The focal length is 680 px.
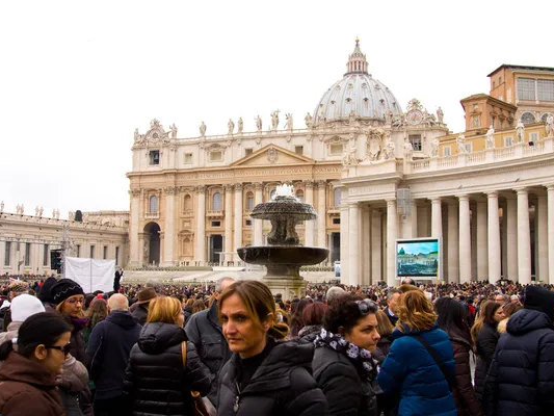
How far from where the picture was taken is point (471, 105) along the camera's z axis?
192 feet

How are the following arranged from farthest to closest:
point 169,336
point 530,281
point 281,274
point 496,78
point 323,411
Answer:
point 496,78 → point 530,281 → point 281,274 → point 169,336 → point 323,411

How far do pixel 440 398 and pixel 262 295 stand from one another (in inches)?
89.6

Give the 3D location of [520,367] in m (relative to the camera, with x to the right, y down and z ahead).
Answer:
(2.09, 1.37, 5.86)

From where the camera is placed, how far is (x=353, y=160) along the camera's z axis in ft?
130

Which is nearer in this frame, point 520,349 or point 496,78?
point 520,349

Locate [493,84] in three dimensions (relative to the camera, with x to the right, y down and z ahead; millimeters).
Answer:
(21434, -12211, 67645)

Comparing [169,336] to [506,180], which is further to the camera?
[506,180]

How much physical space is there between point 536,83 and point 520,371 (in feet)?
206

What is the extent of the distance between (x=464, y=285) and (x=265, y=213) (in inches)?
493

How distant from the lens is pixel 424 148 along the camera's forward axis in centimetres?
7600

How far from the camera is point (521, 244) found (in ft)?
108

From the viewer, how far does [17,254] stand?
73.3 meters

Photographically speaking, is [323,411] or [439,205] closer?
[323,411]

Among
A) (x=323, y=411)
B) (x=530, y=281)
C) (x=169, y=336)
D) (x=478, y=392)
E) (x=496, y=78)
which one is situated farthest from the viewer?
(x=496, y=78)

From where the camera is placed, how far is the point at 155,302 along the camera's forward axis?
5789mm

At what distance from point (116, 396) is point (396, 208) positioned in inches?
1242

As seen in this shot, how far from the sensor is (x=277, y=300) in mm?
12250

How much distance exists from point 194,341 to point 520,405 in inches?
118

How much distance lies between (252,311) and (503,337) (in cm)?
330

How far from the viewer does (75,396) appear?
5.19m

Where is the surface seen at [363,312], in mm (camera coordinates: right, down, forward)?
(594, 719, 4694)

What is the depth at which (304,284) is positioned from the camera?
19.1 m
